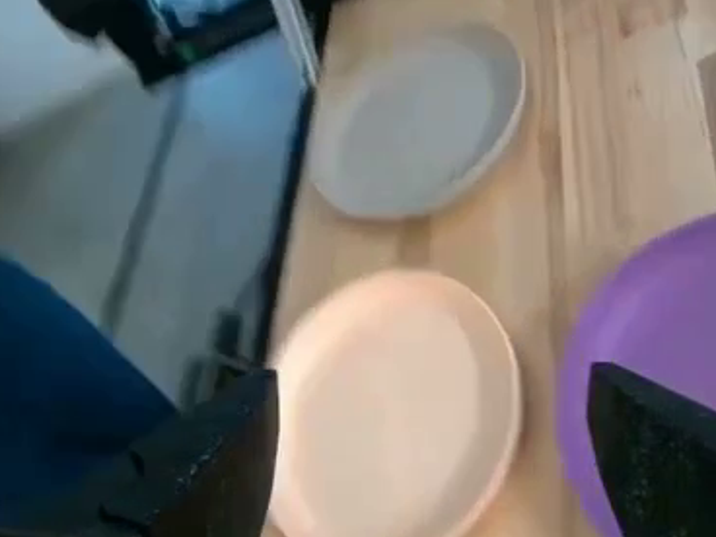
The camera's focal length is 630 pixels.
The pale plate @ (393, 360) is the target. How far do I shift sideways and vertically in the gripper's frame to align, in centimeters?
0.2 centimeters to the right and 13.8 centimeters down.
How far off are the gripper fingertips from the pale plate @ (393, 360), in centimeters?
~31.1 centimeters.
